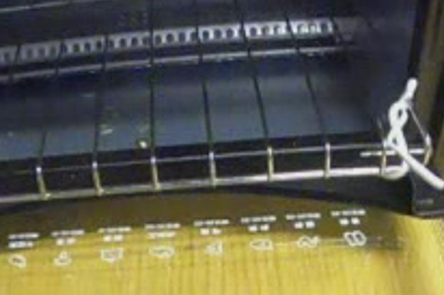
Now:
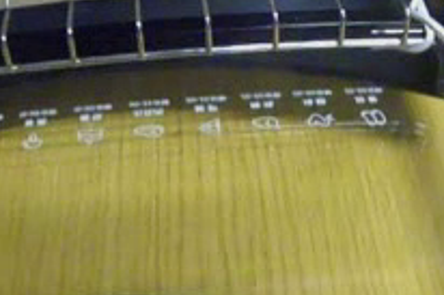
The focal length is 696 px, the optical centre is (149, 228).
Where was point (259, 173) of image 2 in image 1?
[257, 284]
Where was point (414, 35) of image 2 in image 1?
[391, 164]
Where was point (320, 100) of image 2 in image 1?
[309, 222]
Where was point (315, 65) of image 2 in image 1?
[306, 191]
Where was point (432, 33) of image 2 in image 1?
[405, 162]
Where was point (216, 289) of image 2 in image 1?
out of view
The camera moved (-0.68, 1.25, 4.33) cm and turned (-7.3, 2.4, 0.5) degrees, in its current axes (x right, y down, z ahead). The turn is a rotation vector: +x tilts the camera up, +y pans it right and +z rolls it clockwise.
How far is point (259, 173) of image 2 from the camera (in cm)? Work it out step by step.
In image 1: (257, 284)
Lens distortion: too large to triangulate
Depth by eye ≈ 26.8 cm
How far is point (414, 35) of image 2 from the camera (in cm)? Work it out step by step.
In image 1: (391, 164)
Lens distortion: too large to triangulate
Depth by eye ≈ 23.3 cm
